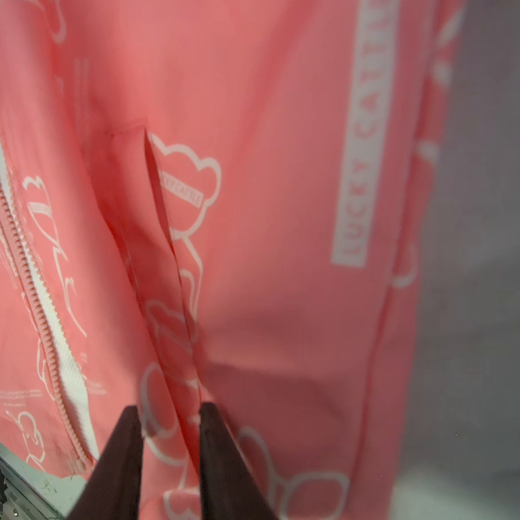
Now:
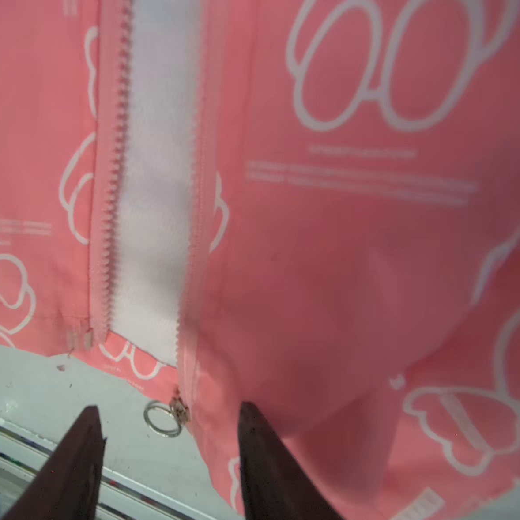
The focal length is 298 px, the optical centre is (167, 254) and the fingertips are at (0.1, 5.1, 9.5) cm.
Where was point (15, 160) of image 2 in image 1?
[17, 359]
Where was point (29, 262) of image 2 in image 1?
[35, 414]
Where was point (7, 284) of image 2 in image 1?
[29, 429]
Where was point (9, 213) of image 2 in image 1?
[21, 387]
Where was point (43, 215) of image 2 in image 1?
[35, 385]
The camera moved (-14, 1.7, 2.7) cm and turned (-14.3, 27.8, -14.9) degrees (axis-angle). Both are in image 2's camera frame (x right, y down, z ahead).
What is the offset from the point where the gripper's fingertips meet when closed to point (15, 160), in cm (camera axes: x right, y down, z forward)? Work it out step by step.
In image 1: (17, 359)
Lens distortion: small
Without the rotation = (17, 359) rotated by (14.3, -27.8, 14.9) degrees = (-260, 228)
Parallax in x = -260 - 15 = -275 px
Pixels from centre = -260 - 167 = -427 px
Depth = (focal length * move right - pixels from centre * move ahead) / parallax = (298 * (-14) - (-427) * 2.7) / (-275) = (-4172 - (-1152.9)) / (-275) = -3019.1 / (-275) = 11.0 cm
Right of the camera ≈ -5.6 cm
Down from the camera ≈ -3.2 cm
Offset = (right, down, depth) - fingertips = (-5.6, -3.2, 11.0) - (0.1, 5.1, 9.5) = (-5.7, -8.3, 1.5) cm
Would closing now pinch that exact spot? no
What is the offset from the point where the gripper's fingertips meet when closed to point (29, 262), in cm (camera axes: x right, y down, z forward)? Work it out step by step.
In image 1: (35, 414)
Lens distortion: small
Without the rotation = (35, 414) rotated by (14.3, -27.8, 14.9) degrees = (-226, 305)
Parallax in x = -226 - 29 = -255 px
Pixels from centre = -226 - 167 = -393 px
Depth = (focal length * move right - pixels from centre * move ahead) / parallax = (298 * (-14) - (-393) * 2.7) / (-255) = (-4172 - (-1061.1)) / (-255) = -3110.9 / (-255) = 12.2 cm
Right of the camera = (x - centre x) * depth / focal length = (29 - 167) * 12.2 / 298 = -5.6 cm
Down from the camera = (y - centre y) * depth / focal length = (262 - 254) * 12.2 / 298 = 0.3 cm
Offset = (right, down, depth) - fingertips = (-5.6, 0.3, 12.2) - (0.1, 5.1, 9.5) = (-5.7, -4.8, 2.7) cm
Would closing now pinch that exact spot? no
